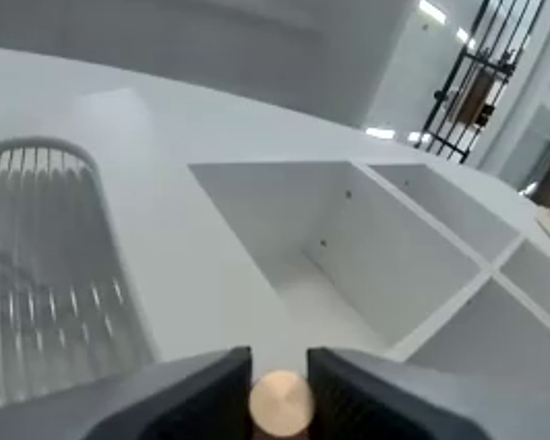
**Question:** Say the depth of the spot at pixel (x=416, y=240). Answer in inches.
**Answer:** approx. 19.9 in

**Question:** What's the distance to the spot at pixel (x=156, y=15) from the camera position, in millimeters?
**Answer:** approx. 3689 mm

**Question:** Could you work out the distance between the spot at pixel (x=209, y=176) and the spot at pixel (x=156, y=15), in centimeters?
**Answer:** approx. 457.3 cm

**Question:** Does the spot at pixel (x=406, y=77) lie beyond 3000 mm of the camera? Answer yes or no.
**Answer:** yes

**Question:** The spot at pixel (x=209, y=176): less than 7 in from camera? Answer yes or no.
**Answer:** no

